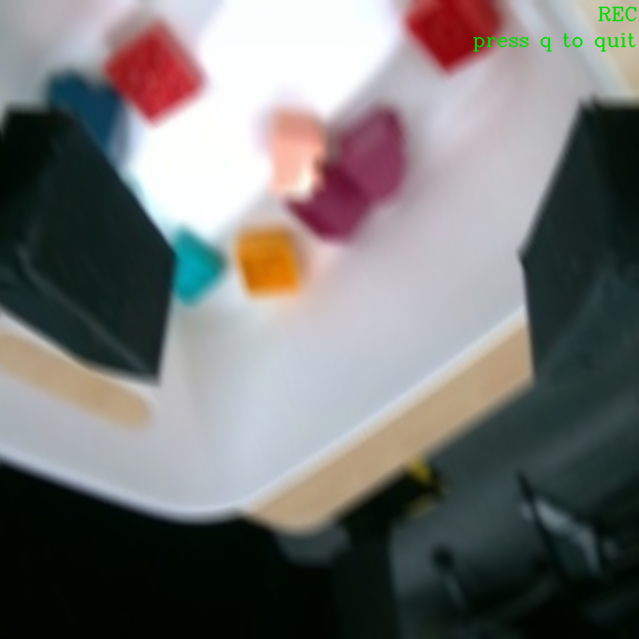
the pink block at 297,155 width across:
27 millimeters.
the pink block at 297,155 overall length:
44 millimeters.
